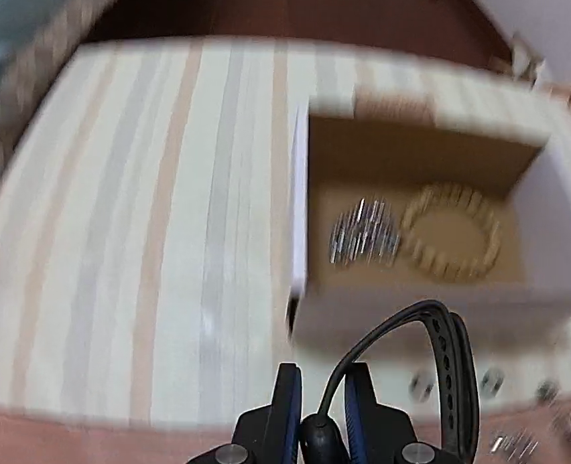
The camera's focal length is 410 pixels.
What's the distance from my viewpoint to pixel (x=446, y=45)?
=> 124.6 centimeters.
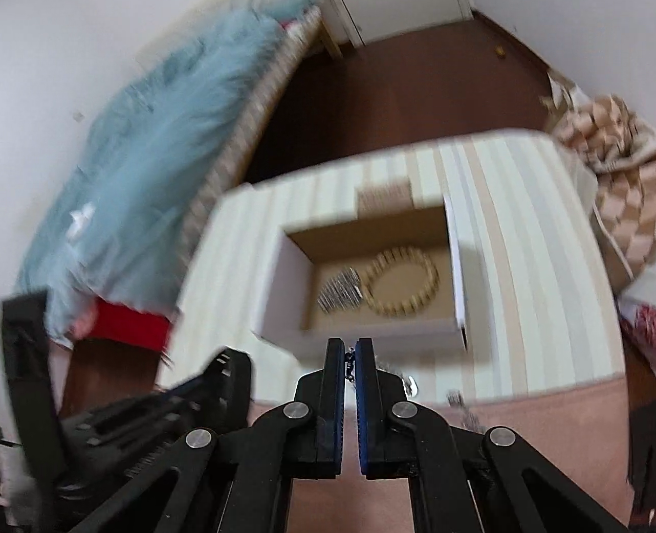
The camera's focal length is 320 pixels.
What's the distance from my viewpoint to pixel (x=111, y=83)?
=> 181.5 centimeters.
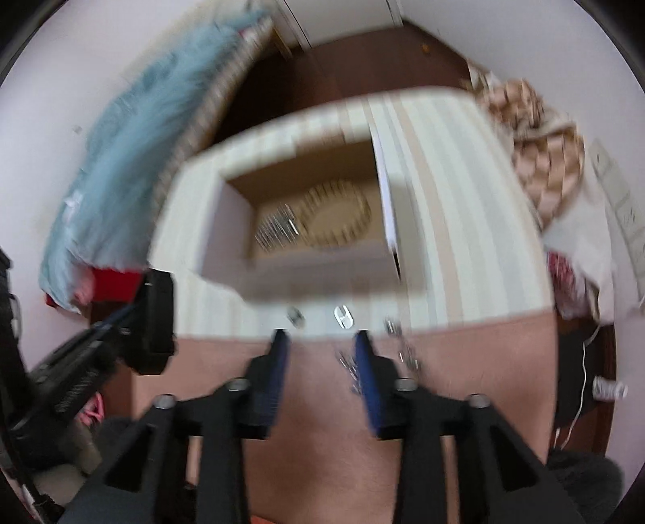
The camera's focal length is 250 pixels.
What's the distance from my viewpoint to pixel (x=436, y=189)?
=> 23.1 centimeters.
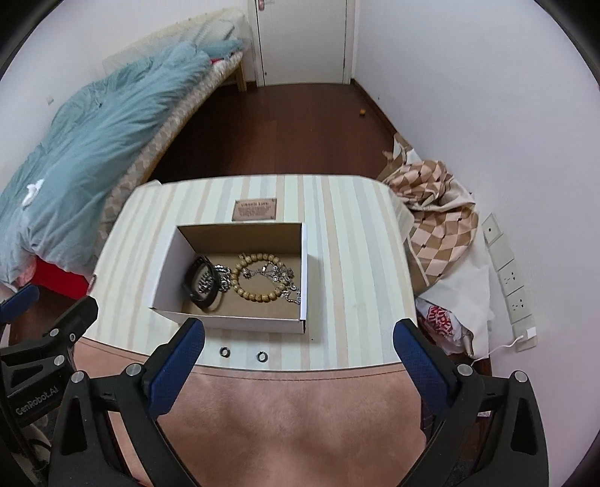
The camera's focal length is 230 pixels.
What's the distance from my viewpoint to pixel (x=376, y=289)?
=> 30.6 centimeters.
